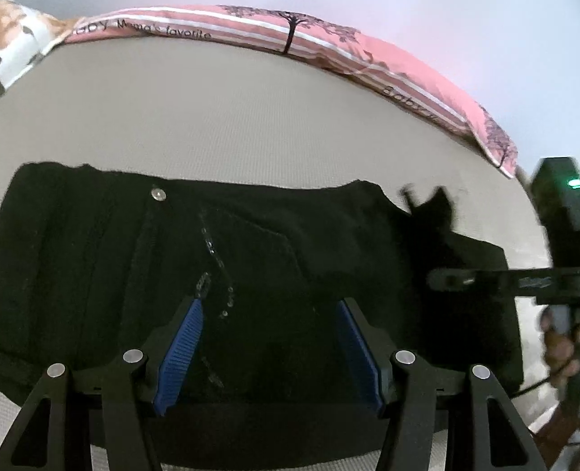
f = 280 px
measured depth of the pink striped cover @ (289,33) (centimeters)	34
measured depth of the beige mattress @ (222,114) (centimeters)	27
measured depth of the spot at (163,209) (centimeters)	16
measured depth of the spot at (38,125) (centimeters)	18
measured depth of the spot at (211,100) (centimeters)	28
